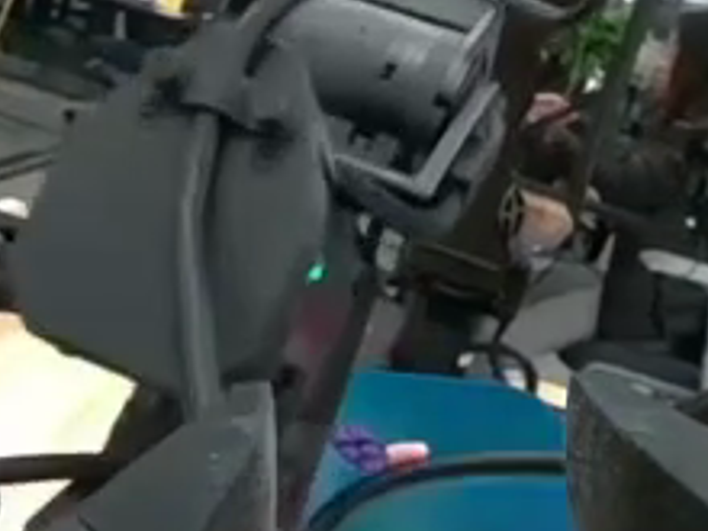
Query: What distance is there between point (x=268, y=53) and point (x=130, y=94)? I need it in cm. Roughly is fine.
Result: They're about 3 centimetres apart.
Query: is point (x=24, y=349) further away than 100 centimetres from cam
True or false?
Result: False.
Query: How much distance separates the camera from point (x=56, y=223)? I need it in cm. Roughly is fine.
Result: Close to 21 centimetres.
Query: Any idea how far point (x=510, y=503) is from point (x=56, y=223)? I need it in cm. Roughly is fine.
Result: My estimate is 36 centimetres.
